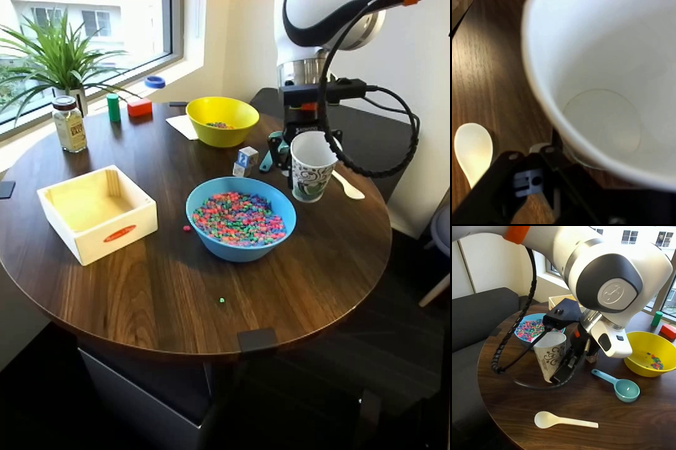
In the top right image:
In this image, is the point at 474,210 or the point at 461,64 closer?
the point at 474,210

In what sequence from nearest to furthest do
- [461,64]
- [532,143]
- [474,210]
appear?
[474,210] < [532,143] < [461,64]

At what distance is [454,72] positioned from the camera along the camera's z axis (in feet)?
0.749

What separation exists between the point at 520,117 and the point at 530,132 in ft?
0.056

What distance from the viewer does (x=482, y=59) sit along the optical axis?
0.738 ft

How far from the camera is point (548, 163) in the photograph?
0.355 feet

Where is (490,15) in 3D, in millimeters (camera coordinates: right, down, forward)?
(-74, -98, 229)

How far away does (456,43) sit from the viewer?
232mm

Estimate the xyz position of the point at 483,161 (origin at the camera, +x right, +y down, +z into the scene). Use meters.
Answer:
(-0.072, 0.044, 0.205)

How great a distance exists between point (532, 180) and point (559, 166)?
2.0 cm

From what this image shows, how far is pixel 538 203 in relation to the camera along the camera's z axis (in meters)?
0.198

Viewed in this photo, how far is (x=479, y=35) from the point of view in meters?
0.229

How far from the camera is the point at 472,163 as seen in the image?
0.673 feet

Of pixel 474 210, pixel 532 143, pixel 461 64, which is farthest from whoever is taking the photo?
pixel 461 64

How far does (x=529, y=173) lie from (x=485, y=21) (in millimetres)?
181

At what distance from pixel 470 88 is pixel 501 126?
0.165 ft

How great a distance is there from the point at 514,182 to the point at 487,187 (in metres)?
0.018

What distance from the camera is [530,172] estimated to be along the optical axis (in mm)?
112

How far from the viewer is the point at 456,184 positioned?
0.696ft

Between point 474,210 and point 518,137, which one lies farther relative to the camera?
point 518,137

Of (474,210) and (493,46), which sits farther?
(493,46)

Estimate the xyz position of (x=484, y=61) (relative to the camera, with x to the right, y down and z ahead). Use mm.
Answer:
(-79, -50, 224)
